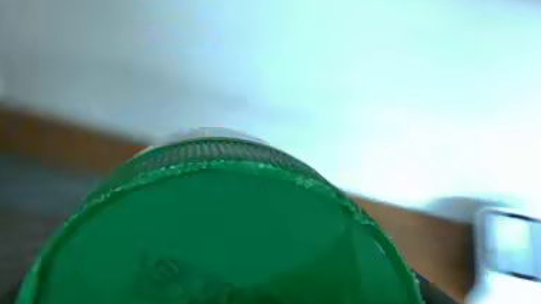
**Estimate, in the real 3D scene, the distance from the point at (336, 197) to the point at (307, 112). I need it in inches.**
~22.6 inches

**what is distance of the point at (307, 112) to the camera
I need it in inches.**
~25.5 inches

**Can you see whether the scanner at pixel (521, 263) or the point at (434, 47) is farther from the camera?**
the scanner at pixel (521, 263)

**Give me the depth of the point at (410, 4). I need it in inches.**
~20.3 inches

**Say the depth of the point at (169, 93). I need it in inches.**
~26.2 inches

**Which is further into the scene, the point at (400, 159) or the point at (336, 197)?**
the point at (400, 159)

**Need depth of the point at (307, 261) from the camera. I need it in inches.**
~3.0 inches

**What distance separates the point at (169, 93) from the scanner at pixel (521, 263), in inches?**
~20.6 inches

